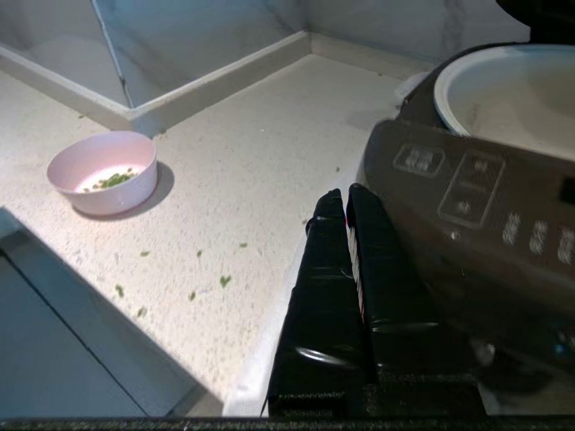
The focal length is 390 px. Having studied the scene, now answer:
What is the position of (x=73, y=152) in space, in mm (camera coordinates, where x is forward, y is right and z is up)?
(488, -255, 76)

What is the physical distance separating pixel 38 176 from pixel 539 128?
1.961 ft

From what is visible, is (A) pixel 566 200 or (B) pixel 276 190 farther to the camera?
(B) pixel 276 190

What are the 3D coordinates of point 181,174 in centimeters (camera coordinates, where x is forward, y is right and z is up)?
(51.0, -13.4, 5.3)

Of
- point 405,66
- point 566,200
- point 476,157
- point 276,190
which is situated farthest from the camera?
point 405,66

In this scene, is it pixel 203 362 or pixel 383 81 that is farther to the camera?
pixel 383 81

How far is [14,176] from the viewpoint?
523 mm

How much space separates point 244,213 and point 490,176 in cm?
31.6

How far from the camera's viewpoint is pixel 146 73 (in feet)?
1.781

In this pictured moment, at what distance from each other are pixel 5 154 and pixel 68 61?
0.159 metres

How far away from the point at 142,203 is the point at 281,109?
10.55 inches

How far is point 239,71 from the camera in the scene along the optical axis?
65.3 centimetres

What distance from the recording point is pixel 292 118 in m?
0.595

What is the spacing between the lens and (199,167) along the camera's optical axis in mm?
517

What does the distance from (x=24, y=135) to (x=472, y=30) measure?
69.0 centimetres

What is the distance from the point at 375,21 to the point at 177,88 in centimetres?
36.2

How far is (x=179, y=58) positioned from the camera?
1.880ft

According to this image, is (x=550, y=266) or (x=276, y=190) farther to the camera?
(x=276, y=190)

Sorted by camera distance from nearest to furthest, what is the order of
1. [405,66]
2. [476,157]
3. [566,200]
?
[566,200], [476,157], [405,66]

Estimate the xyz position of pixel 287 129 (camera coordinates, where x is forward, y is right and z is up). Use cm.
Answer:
(57.6, 0.3, 12.8)

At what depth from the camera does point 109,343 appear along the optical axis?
72.9 cm

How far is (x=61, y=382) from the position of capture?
68.8 centimetres

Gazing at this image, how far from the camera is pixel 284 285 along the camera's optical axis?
1.215 ft
